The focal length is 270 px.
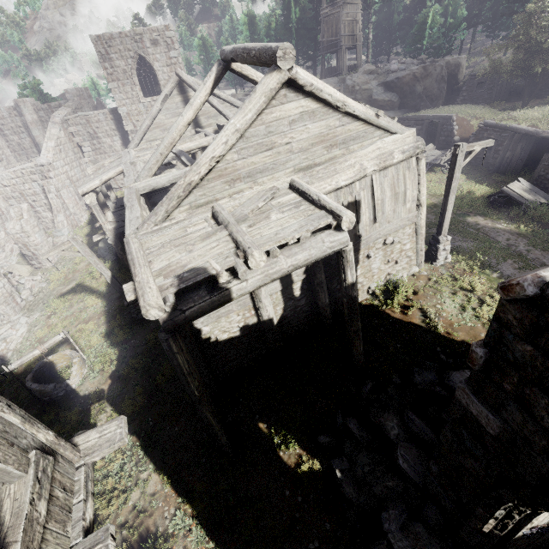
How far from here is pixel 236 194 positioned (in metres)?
7.21

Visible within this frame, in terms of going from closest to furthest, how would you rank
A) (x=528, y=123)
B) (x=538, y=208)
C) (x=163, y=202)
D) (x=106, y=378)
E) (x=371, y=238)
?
(x=163, y=202), (x=371, y=238), (x=106, y=378), (x=538, y=208), (x=528, y=123)

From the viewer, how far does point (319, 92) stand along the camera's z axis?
6578 mm

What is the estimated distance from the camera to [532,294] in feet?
8.79

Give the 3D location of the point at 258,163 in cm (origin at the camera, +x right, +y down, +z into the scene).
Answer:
(-41, -285, 703)

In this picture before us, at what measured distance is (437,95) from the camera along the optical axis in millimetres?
28266

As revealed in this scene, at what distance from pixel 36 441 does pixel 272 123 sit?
23.8ft

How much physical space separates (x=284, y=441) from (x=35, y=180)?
2599 cm

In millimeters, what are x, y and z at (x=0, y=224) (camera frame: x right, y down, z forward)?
(-21482, -3933, 21516)

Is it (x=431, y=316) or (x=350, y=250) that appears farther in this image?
(x=431, y=316)

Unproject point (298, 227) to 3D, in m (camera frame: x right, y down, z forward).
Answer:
(0.53, -1.05, 6.18)

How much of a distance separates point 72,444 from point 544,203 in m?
20.2

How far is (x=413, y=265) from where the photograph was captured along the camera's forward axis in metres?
11.6

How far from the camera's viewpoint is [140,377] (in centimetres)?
1099

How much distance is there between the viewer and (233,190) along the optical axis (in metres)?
7.12

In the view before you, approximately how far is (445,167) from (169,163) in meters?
18.1

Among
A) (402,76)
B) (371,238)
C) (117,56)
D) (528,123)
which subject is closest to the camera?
(371,238)

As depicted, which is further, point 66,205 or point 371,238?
point 66,205

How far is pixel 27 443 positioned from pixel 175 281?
307 centimetres

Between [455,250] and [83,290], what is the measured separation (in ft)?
65.4

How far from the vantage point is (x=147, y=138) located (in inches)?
683

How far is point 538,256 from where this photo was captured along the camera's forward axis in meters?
11.6

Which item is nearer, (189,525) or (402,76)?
(189,525)
